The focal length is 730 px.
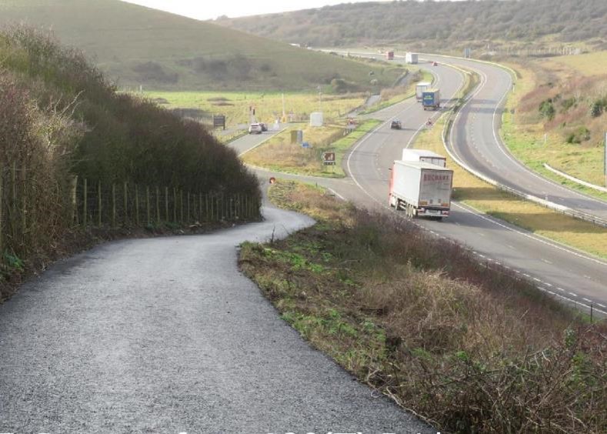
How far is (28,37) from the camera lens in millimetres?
34219

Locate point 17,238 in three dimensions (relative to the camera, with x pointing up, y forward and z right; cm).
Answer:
(-45, 1569, -612)

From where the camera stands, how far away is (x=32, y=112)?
18016 millimetres

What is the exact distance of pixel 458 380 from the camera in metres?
8.01

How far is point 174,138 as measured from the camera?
36.1 metres

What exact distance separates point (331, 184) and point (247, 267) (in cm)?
5509

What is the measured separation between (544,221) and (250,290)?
136 ft

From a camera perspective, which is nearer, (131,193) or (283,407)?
(283,407)

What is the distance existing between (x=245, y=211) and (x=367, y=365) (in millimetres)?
36053

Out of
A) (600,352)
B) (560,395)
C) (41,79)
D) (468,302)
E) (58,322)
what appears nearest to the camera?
(560,395)

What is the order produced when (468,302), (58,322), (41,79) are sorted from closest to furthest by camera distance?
(58,322) < (468,302) < (41,79)

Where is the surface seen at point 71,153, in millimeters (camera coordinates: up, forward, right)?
(1990, 23016, -7259)

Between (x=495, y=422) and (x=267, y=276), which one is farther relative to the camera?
(x=267, y=276)

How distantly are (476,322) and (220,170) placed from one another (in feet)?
100

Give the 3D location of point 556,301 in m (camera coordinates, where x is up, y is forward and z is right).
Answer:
(-3.35, 29.22, 10.07)

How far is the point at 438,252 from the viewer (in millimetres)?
31109

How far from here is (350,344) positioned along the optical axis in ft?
37.2

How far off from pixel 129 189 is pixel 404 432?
2340cm

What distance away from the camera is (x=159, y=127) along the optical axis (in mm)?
35594

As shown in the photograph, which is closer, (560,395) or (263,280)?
(560,395)

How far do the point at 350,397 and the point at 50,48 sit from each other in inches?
1206

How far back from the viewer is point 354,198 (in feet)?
211

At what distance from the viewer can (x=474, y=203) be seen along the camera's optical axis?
61.7 meters
